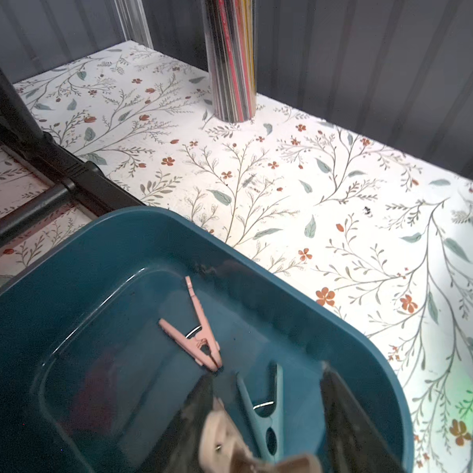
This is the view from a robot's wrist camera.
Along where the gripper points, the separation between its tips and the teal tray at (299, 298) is 3.0 in.
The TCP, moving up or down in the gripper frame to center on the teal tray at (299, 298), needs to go 1.0 in down.
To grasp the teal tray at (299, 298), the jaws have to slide right.
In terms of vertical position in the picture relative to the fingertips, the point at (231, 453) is further down.
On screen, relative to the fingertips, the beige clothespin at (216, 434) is lower.
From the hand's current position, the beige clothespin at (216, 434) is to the left.
